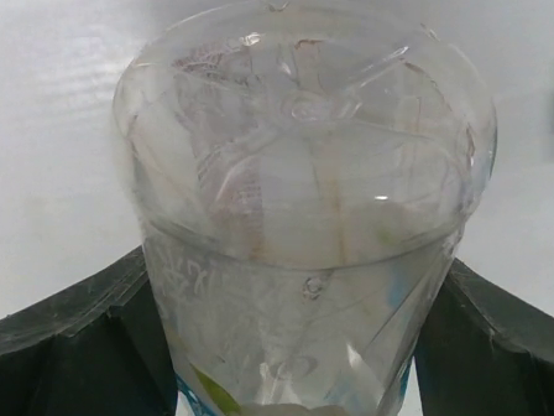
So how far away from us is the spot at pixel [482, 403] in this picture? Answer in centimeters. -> Somewhere near 7.3cm.
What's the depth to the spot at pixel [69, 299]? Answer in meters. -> I'd estimate 0.097m.
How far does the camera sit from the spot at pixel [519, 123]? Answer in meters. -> Depth: 0.191m.
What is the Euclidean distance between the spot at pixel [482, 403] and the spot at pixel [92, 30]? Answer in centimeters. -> approx 14.8cm
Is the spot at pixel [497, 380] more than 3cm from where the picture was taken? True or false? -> true
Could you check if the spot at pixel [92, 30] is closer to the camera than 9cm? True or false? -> false
